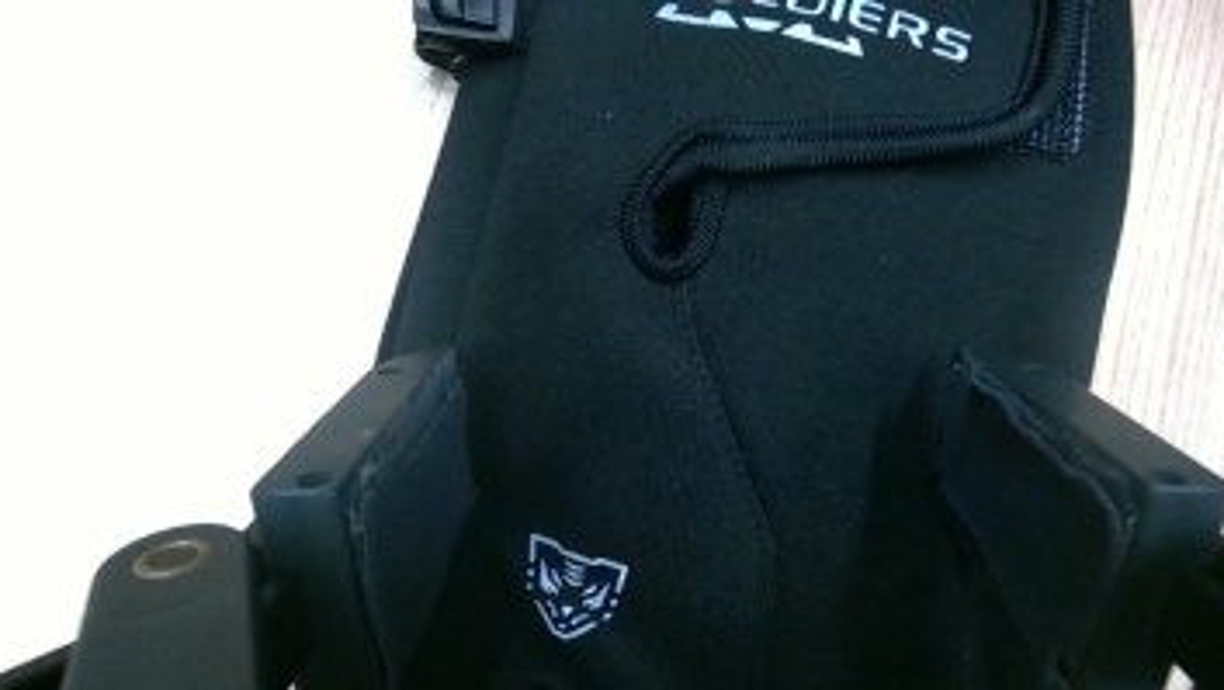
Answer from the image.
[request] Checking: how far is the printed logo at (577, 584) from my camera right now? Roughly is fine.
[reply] 9 centimetres
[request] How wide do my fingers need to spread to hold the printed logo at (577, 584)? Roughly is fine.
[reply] 1 centimetre
